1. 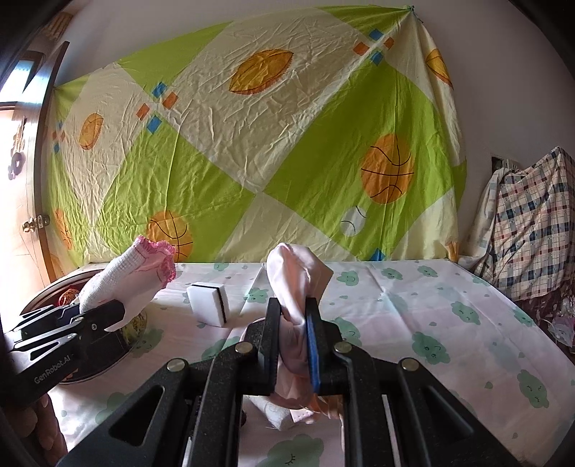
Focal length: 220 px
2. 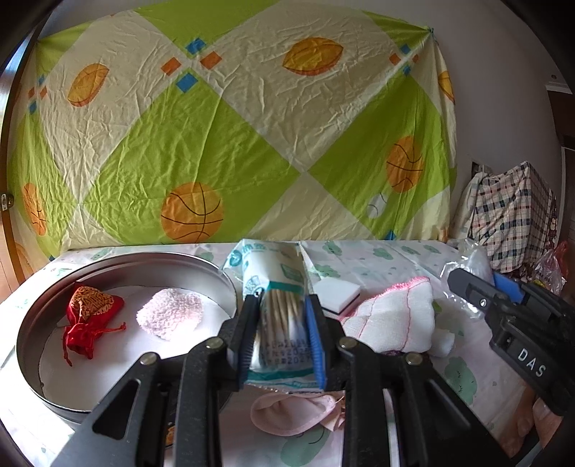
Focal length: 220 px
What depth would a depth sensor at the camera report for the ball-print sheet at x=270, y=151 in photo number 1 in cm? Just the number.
43.0
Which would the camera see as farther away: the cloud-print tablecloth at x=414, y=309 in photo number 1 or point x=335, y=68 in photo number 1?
point x=335, y=68 in photo number 1
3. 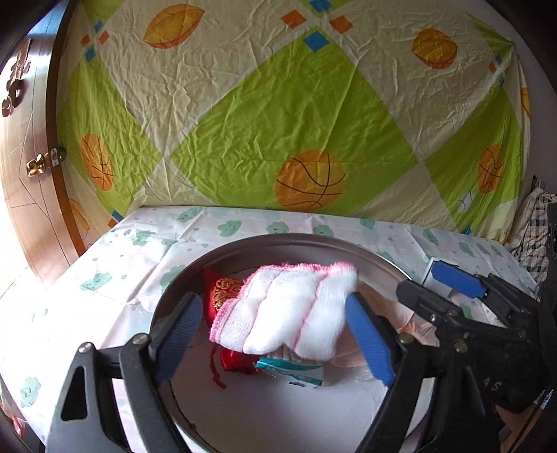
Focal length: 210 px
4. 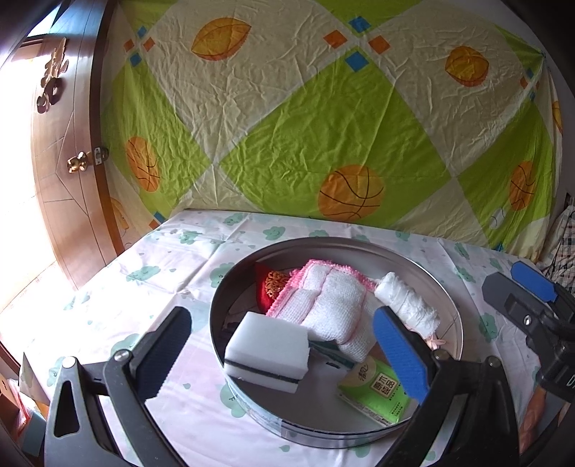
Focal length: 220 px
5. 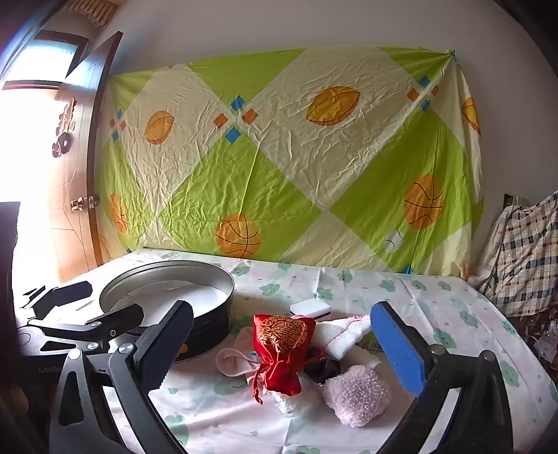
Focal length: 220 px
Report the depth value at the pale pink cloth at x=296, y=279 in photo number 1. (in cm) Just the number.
12.0
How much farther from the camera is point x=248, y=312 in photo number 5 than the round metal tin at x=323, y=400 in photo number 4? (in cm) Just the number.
22.6
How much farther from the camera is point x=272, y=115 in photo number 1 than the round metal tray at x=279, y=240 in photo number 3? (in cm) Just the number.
13.3
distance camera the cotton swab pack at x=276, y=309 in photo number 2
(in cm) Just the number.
10.7
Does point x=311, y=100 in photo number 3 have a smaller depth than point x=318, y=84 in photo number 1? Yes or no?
Yes
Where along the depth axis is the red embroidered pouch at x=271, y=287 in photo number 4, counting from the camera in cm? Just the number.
24.2
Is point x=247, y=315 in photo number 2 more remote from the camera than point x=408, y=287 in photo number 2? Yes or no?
No
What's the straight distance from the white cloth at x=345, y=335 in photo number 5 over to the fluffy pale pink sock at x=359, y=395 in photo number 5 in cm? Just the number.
8.6
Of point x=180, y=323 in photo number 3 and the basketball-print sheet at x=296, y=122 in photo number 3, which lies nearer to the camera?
point x=180, y=323 in photo number 3
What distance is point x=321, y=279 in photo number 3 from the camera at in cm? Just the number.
16.8
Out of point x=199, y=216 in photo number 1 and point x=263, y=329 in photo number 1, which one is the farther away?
point x=199, y=216 in photo number 1
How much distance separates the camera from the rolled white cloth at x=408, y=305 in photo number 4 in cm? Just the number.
18.4
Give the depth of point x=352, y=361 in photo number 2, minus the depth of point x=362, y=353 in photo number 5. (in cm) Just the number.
-17.7
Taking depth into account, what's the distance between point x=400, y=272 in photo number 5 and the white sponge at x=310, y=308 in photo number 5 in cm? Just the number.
37.3
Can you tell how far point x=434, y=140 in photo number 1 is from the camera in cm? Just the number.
38.6
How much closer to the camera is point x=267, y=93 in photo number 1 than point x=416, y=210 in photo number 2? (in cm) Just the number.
15.9
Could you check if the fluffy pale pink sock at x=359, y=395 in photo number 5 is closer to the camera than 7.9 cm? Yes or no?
No
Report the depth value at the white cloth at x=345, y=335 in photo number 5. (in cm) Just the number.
24.6
